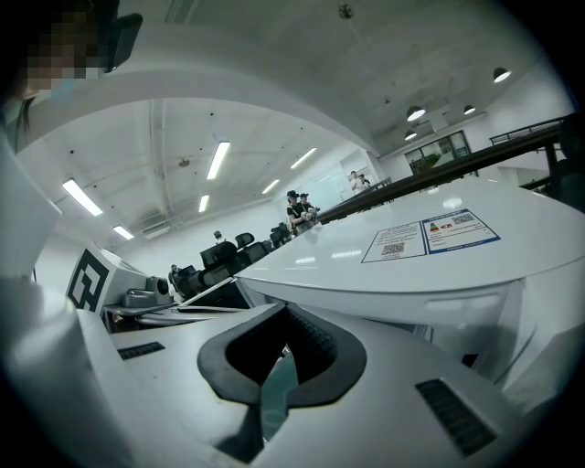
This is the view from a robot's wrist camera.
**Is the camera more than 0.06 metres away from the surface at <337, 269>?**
yes

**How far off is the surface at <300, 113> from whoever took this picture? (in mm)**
1290

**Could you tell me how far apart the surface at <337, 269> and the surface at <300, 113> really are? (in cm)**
184.0

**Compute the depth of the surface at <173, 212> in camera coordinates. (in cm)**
368.2

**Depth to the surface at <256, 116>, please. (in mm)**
2417

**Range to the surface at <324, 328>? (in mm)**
68

